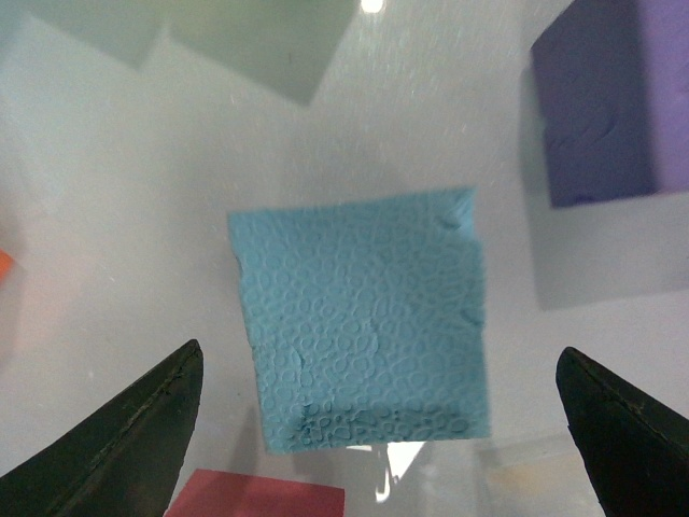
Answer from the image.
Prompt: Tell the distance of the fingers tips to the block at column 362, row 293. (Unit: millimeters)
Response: Roughly 18 millimeters

